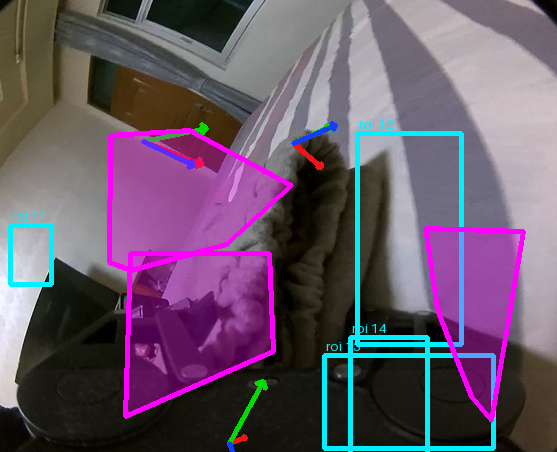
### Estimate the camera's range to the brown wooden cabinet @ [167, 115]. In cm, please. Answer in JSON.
{"result_cm": 209.2}

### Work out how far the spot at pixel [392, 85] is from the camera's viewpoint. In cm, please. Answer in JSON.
{"result_cm": 16.4}

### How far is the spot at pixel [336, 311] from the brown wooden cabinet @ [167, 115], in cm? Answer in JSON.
{"result_cm": 253.2}

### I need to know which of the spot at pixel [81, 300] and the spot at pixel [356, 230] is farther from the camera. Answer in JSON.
{"result": "spot at pixel [81, 300]"}

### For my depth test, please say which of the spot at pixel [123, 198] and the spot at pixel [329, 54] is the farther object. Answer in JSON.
{"result": "spot at pixel [123, 198]"}

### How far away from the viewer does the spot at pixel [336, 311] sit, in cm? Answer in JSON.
{"result_cm": 10.5}

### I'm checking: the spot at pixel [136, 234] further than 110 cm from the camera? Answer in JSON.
{"result": true}

